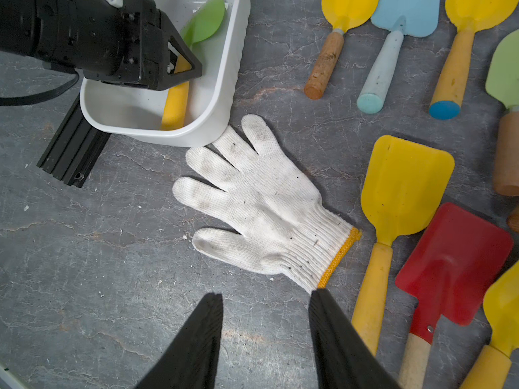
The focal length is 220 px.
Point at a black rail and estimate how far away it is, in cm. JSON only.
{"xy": [70, 151], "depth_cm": 29.4}
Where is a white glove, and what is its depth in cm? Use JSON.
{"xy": [262, 202], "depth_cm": 25.4}
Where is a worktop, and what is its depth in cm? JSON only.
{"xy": [54, 248], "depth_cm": 29.0}
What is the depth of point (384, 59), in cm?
24.7
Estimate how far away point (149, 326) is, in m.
0.252
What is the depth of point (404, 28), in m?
0.270
